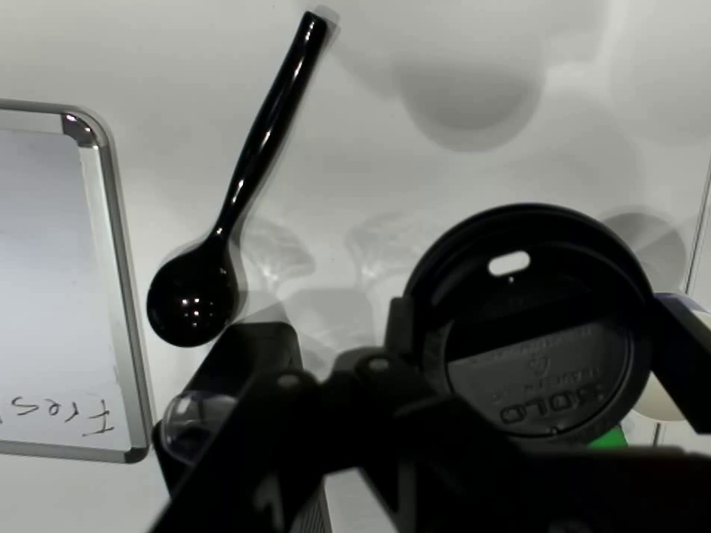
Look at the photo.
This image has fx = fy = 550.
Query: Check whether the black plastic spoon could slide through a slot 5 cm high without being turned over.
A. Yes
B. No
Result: A
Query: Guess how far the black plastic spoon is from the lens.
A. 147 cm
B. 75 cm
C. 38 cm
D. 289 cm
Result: C
